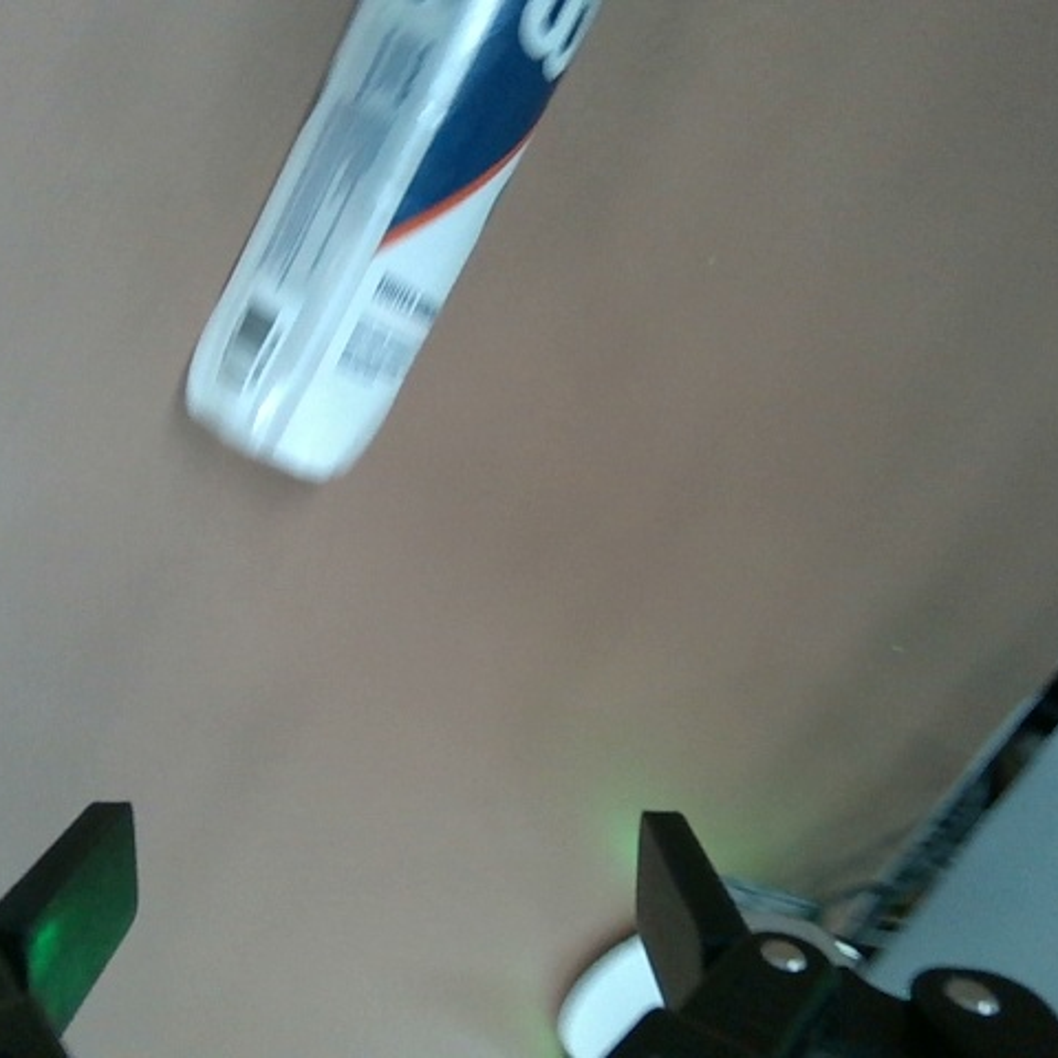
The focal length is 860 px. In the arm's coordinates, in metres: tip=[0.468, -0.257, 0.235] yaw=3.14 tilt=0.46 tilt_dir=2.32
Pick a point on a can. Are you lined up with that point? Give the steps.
Can: at (393, 230)
Going straight down, the gripper lands at: (237, 471)
Offset right in the picture ≈ 0.055 m
Offset up in the picture ≈ 0.102 m
Picture right, in the arm's axes = (cos(yaw), sin(yaw)) = (cos(3.14), sin(3.14)) = (-1.000, 0.002)
Picture up, in the arm's axes = (-sin(yaw), cos(yaw)) = (-0.002, -1.000)
Move = offset right * picture right + offset up * picture up = 0.055 * (-1.000, 0.002) + 0.102 * (-0.002, -1.000) = (-0.055, -0.102) m
Goal = tip + move = (0.468, -0.257) + (-0.055, -0.102) = (0.413, -0.359) m
Distance to move = sqrt((-0.055)^2 + (-0.102)^2) = 0.116 m
Lined up (within 0.02 m)? 0.116 >= 0.02, so no
